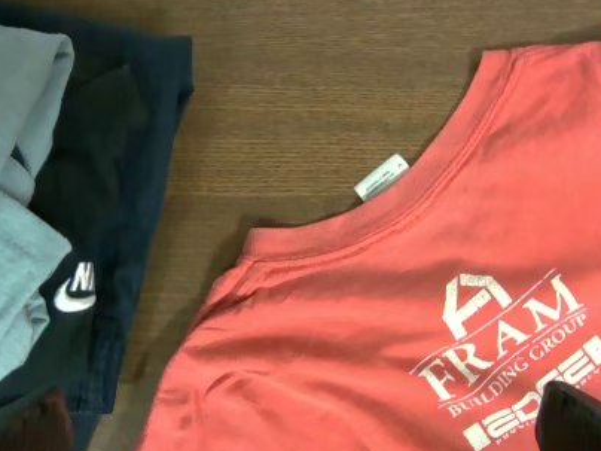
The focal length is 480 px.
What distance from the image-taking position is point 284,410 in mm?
272

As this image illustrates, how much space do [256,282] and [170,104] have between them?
10.5 centimetres

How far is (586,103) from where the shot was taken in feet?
0.94

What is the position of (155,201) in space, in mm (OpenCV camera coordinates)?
(-76, -12, 255)

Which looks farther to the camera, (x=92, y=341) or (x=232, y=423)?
(x=232, y=423)

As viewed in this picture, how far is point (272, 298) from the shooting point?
10.76 inches

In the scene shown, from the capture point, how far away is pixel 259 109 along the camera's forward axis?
0.29 metres

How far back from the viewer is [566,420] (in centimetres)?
8.4

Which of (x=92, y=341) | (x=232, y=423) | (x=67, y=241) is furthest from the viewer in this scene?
(x=232, y=423)

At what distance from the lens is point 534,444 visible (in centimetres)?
27.2

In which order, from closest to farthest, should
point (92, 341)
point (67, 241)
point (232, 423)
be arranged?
point (67, 241)
point (92, 341)
point (232, 423)

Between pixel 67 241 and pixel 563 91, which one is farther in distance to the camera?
pixel 563 91

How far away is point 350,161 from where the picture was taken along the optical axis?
0.29m

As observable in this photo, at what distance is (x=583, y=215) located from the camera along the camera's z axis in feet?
0.92

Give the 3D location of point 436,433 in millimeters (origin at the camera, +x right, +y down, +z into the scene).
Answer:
(78, 120, 273)

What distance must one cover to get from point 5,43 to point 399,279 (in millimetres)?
224

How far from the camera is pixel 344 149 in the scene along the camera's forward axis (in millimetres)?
286

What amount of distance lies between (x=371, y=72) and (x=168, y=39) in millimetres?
116

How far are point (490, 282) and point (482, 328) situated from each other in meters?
0.03

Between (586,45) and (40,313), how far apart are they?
0.34 metres

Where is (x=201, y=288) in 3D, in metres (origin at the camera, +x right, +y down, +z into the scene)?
(-0.058, 0.037, 0.281)

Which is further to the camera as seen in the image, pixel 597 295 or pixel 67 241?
pixel 597 295

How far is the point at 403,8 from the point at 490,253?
0.15 meters
